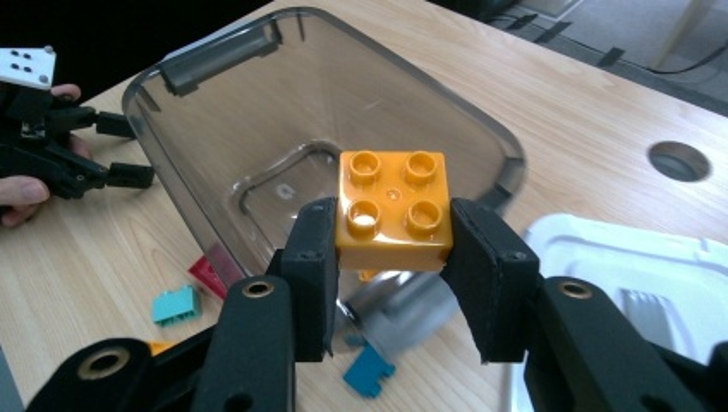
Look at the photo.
In the real scene, the glossy orange plastic brick located at (x=394, y=208) and the spot at (x=402, y=107) are separated by 0.18 metres, point to point.
As the crow flies, the spot at (x=574, y=313) to the spot at (x=117, y=239) is 0.38 metres.
Seen from the camera, the spot at (x=356, y=122) lies at a depth of 0.34 metres.
